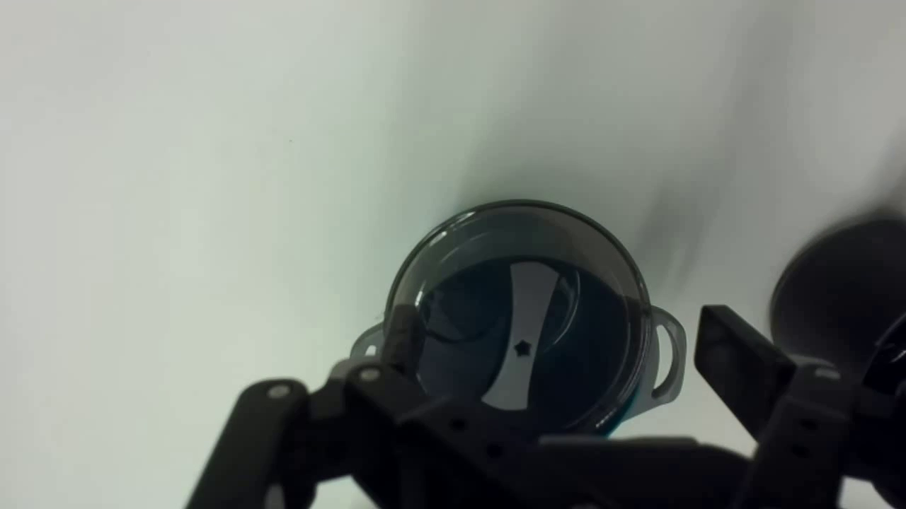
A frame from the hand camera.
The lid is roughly eleven centimetres across.
